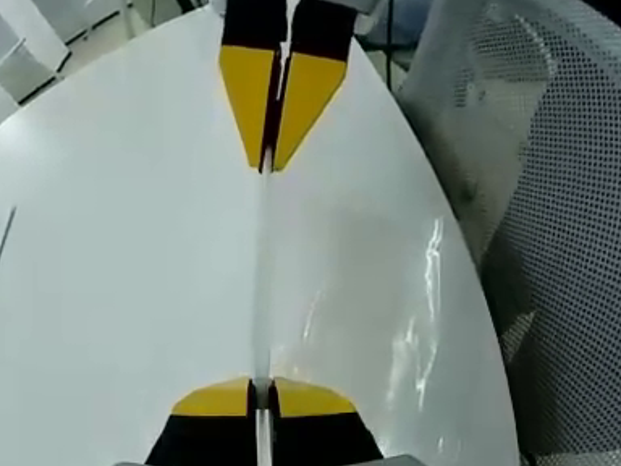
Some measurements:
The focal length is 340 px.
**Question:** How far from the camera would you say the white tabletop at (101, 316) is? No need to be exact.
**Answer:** about 28 centimetres

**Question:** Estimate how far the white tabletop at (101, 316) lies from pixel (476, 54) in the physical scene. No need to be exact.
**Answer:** about 40 centimetres

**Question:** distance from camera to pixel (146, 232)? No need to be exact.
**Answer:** about 31 centimetres

